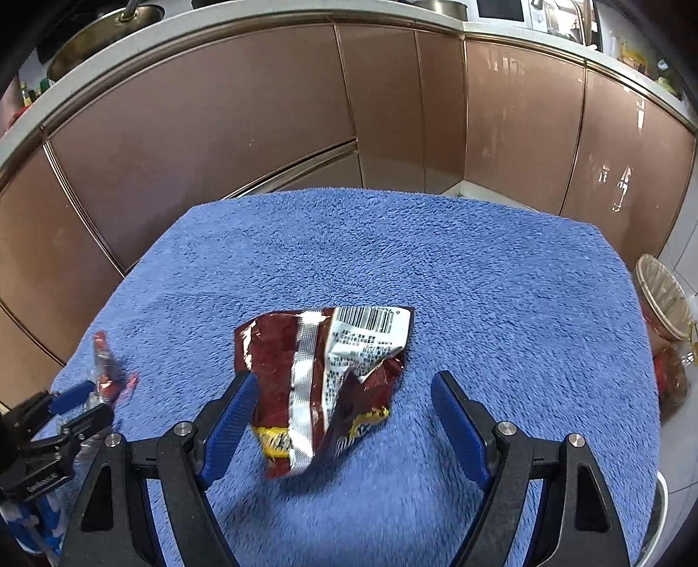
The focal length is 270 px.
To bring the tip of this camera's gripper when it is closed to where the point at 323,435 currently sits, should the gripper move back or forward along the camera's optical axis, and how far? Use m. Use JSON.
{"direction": "back", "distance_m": 0.027}

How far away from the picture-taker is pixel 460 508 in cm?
9.3

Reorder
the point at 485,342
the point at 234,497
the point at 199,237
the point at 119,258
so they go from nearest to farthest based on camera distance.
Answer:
the point at 234,497
the point at 485,342
the point at 199,237
the point at 119,258

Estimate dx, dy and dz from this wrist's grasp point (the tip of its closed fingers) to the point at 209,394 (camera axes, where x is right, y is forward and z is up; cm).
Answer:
(-9.2, 2.6, -2.4)

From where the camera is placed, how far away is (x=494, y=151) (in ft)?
2.561

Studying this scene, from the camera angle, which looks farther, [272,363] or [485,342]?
[485,342]

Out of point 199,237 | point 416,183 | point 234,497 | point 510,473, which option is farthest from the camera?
point 416,183

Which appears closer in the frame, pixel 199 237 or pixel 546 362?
pixel 546 362

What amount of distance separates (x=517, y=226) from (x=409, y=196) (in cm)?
11.2

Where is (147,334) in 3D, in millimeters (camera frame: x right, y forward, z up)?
(-185, 200, -28)

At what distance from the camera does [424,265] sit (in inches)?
7.59

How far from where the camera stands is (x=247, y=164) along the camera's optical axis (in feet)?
1.372

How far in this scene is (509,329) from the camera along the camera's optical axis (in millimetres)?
148

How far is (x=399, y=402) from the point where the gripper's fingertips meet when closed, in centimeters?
3.3

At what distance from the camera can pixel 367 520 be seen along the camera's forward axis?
9.9 cm

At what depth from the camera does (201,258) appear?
0.830 feet

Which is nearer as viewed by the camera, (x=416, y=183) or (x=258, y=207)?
(x=258, y=207)

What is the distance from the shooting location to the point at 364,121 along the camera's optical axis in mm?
525

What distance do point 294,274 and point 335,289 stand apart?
0.131 feet

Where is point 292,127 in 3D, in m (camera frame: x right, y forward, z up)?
(-0.101, 0.429, 0.340)

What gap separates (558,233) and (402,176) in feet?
2.022

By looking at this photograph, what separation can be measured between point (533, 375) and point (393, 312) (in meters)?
0.096

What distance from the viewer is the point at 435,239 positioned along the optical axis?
0.684 feet

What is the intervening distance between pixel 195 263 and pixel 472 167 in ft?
3.548

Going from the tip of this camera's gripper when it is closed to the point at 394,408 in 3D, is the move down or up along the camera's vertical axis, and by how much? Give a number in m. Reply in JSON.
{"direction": "down", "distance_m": 0.019}

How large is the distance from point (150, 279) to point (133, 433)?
0.185 m

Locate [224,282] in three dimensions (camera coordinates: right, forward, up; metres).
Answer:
(-0.107, 0.222, 0.019)
